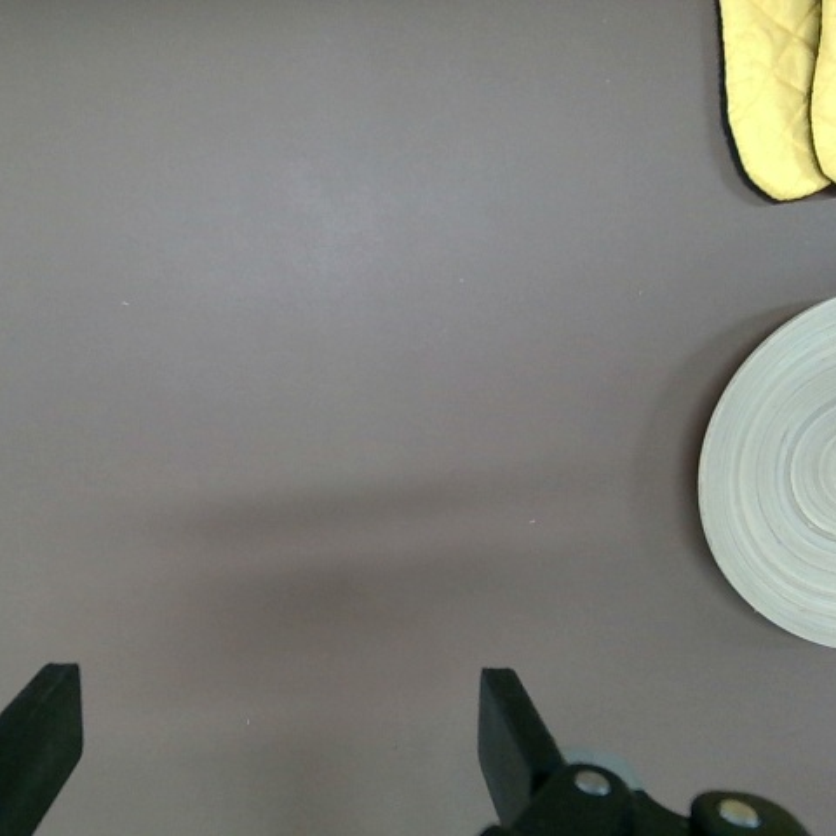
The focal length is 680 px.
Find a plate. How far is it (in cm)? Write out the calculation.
Location: (791, 443)
Endpoints: (788, 323), (788, 629)
Apparent size = 629 − 323 = 306 px
Real size ≈ 25.2 cm
Distance = focal length × real size / apparent size = 680 × 25.2 / 306 = 56.0 cm
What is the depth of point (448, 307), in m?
0.556
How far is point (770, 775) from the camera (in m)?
0.601
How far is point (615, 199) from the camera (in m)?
0.541
